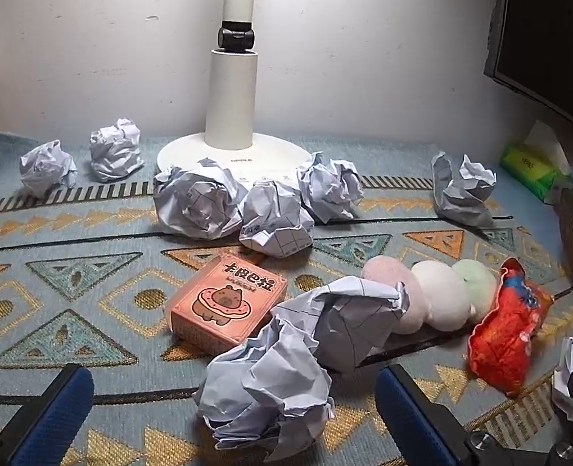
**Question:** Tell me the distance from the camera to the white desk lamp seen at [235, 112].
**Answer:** The camera is separated from the white desk lamp seen at [235, 112] by 32.1 centimetres.

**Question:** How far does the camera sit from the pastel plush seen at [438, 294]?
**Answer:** Seen from the camera, the pastel plush seen at [438, 294] lies at a depth of 19.7 centimetres.

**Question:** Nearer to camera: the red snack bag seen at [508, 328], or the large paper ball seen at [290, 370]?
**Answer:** Looking at the red snack bag seen at [508, 328] and the large paper ball seen at [290, 370], what sits nearer the lens is the large paper ball.

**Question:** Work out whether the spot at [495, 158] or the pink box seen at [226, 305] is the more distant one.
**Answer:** When the spot at [495, 158] and the pink box seen at [226, 305] are compared by camera distance, the farther is the spot at [495, 158].

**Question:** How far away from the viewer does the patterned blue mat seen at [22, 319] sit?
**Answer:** The z-distance from the camera to the patterned blue mat seen at [22, 319] is 15.2 centimetres.

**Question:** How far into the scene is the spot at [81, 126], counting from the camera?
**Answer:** In this image, the depth of the spot at [81, 126] is roughly 33.7 centimetres.

